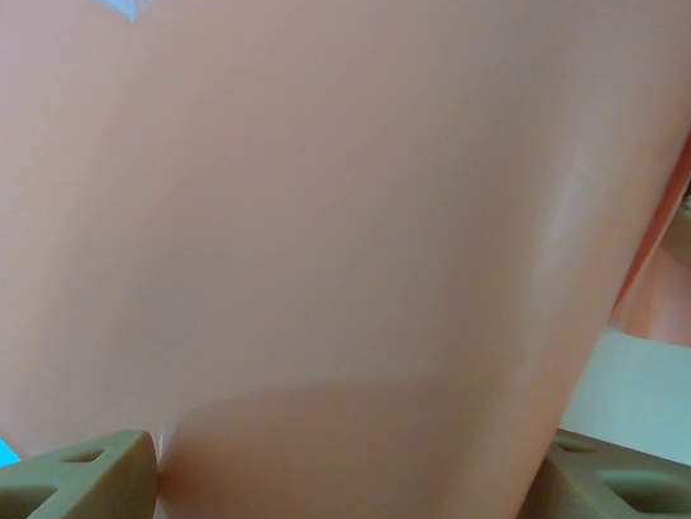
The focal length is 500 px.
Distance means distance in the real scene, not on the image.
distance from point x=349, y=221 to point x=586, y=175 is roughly 1.4 in
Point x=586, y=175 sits 2.8 in from the camera.
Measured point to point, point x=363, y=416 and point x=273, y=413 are 0.6 in apart.
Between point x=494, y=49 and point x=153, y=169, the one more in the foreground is point x=494, y=49.
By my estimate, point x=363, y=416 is 3.1 in from the camera.
